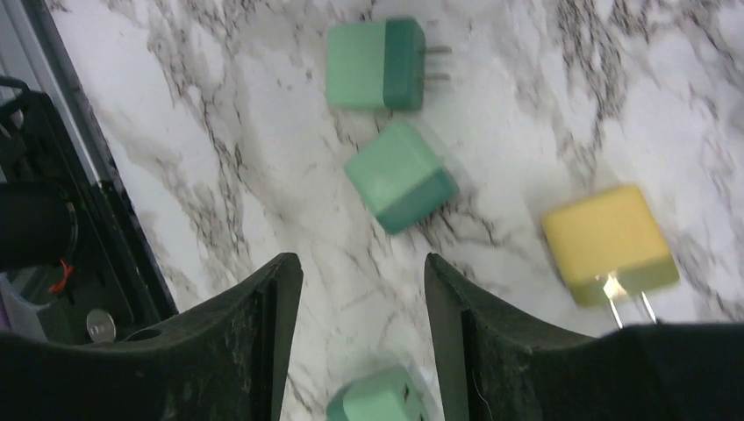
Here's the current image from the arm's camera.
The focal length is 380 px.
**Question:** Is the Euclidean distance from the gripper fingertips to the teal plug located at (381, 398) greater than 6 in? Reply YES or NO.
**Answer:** NO

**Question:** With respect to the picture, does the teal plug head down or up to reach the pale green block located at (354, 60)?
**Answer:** up

